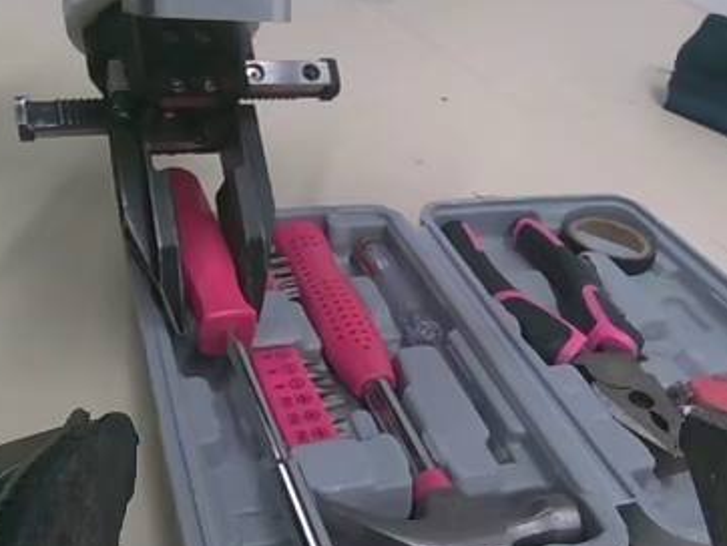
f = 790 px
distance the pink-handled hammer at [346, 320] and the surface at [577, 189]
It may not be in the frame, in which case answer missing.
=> Just about 8.8 inches.
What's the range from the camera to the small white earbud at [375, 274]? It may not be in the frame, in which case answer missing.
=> missing
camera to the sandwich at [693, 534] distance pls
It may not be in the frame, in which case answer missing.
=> missing
